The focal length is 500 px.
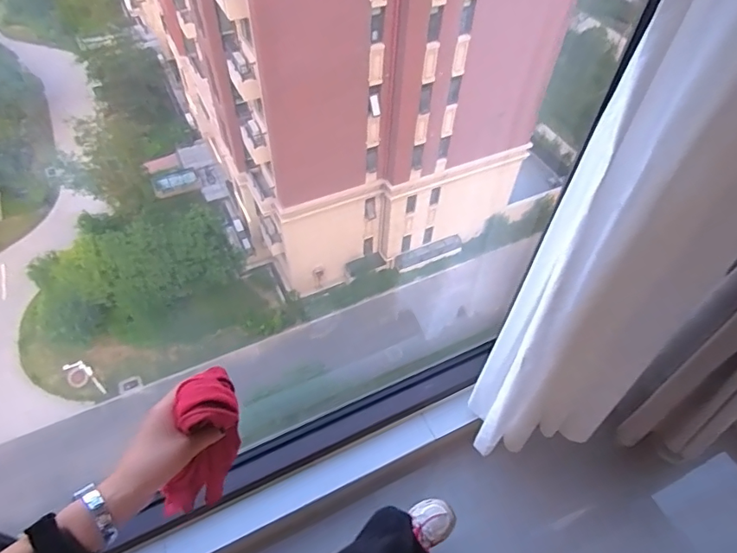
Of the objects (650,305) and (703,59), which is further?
(650,305)

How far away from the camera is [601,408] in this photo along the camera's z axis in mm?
1332

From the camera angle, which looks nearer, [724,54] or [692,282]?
[724,54]

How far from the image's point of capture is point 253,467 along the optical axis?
4.361 ft

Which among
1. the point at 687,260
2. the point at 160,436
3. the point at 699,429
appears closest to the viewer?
the point at 160,436

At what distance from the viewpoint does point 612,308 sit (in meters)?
0.959

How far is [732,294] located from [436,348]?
806mm

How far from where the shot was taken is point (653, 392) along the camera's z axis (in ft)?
4.355

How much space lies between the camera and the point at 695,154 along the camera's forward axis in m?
0.647

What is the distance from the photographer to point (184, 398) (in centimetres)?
48.4

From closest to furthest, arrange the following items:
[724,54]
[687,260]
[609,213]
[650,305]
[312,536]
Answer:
[724,54], [609,213], [687,260], [650,305], [312,536]

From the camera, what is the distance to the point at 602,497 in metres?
1.512

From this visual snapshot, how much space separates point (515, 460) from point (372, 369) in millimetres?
526

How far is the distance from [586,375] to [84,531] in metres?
1.195

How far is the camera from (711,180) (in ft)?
2.346

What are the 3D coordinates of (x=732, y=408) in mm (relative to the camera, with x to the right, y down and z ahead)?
(920, 334, 1256)

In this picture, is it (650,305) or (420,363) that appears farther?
(420,363)

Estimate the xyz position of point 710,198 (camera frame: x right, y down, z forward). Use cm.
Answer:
(51.6, -11.8, 74.8)

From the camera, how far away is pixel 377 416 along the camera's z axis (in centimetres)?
143.2

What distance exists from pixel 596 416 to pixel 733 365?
13.67 inches

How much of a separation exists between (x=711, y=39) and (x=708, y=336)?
0.815 m

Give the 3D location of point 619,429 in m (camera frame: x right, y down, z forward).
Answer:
(0.733, 0.448, 1.448)

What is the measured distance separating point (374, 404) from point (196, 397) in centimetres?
101.7
